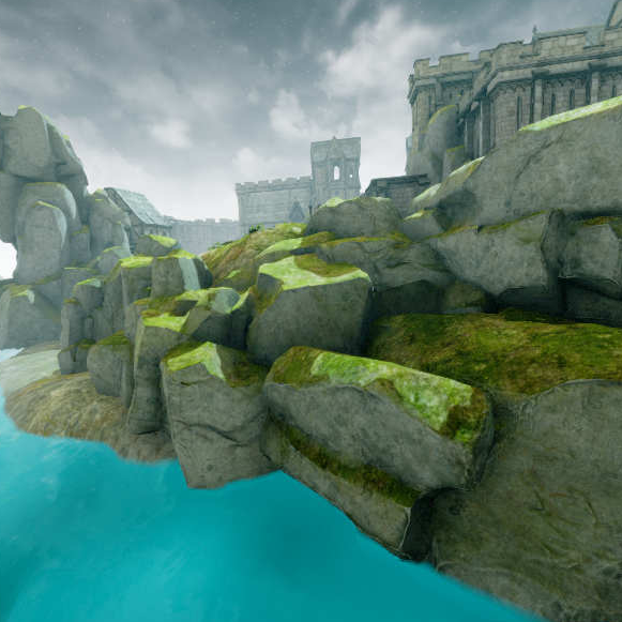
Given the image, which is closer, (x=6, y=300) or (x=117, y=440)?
(x=117, y=440)

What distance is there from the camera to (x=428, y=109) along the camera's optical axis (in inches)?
1268

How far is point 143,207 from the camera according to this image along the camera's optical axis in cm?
5726

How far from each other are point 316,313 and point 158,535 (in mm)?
8661

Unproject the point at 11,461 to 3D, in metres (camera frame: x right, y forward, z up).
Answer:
(-13.32, 14.99, -6.68)

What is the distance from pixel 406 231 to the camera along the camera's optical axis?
1590 cm

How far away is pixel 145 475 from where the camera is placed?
12.5 meters

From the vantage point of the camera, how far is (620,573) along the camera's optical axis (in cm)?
669

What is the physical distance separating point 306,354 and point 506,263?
703cm

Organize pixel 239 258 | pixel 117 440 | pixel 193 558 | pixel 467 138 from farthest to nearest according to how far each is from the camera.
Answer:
1. pixel 467 138
2. pixel 239 258
3. pixel 117 440
4. pixel 193 558

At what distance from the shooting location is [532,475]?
7.54 metres

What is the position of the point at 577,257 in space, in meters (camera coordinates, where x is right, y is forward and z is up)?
(7.66, 10.07, 1.56)

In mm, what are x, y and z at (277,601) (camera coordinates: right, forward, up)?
(-858, 8905, -7370)

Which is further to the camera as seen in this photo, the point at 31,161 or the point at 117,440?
the point at 31,161

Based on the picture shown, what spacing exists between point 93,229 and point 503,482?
47.7 metres

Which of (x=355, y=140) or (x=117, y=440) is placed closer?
(x=117, y=440)

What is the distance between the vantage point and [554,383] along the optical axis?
25.2ft

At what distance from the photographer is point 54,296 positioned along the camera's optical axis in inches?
1394

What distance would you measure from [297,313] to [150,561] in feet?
28.3

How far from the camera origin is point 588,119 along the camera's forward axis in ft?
32.0

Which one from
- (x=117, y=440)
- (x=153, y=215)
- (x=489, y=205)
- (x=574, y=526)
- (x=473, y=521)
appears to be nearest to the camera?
(x=574, y=526)

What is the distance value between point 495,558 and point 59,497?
1553 cm

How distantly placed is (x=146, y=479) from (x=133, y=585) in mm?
3512
